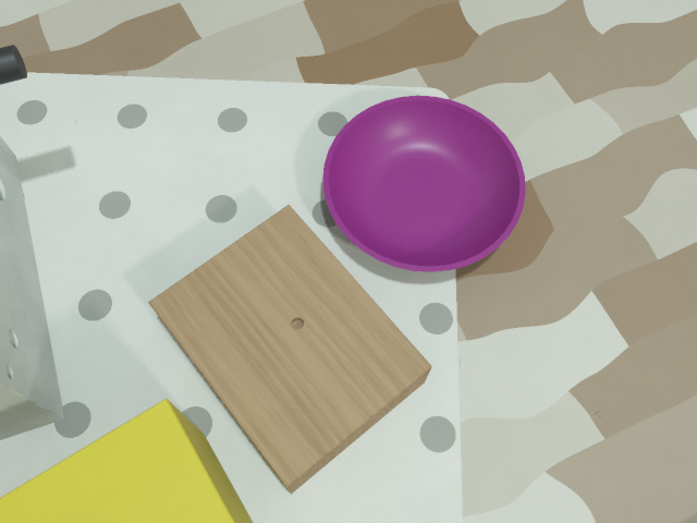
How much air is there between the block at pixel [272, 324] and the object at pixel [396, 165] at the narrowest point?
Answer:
13 mm
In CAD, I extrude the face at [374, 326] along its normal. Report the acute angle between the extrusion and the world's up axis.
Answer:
0 degrees
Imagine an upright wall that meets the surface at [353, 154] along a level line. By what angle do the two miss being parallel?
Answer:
44 degrees
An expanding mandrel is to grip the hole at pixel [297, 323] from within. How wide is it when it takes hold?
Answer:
6 mm
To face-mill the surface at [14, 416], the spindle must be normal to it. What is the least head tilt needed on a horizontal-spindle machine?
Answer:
0 degrees
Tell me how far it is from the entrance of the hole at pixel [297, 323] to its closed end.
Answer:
4 mm
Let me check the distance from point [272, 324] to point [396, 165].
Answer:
121 mm
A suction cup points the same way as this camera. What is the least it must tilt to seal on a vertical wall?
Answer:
66 degrees
